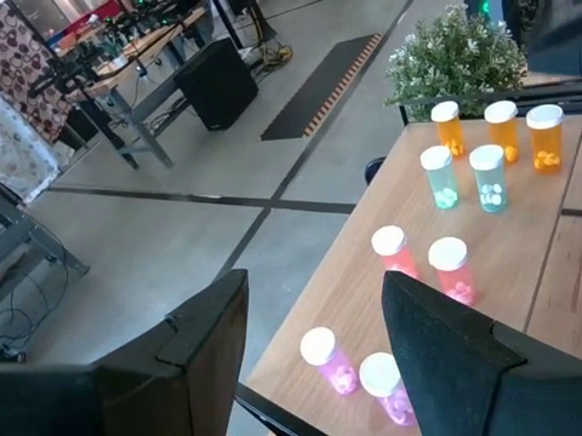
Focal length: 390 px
The depth at the spot at pixel (108, 296) is 244cm.
Measured from the camera, the spot at pixel (234, 309) is 8cm away.
Between the spot at pixel (234, 309) and the spot at pixel (53, 168), the distance is 520cm.
Between the spot at pixel (76, 172) and the spot at pixel (232, 102), the distance is 231cm.
Comparing how far the spot at pixel (53, 168) and the spot at pixel (232, 102) are from the camera, the farther is the spot at pixel (53, 168).
The range from the camera to the spot at pixel (351, 208) is 203cm.
From the spot at pixel (108, 296) to the spot at pixel (10, 93) it is 302cm.
